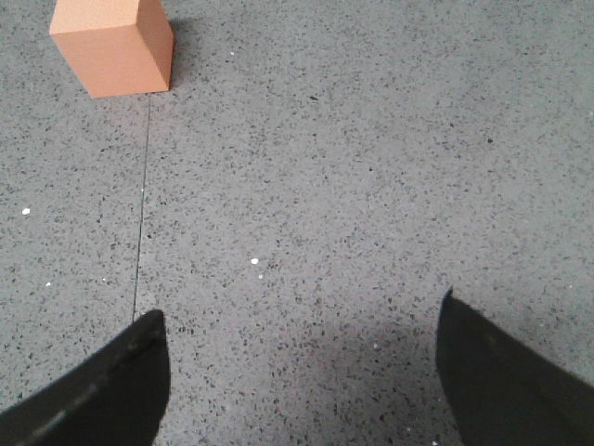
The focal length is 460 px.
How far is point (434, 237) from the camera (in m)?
0.28
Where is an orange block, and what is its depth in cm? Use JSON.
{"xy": [116, 42], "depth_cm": 31.1}
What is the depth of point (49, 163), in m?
0.33
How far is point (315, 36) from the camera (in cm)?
37.0
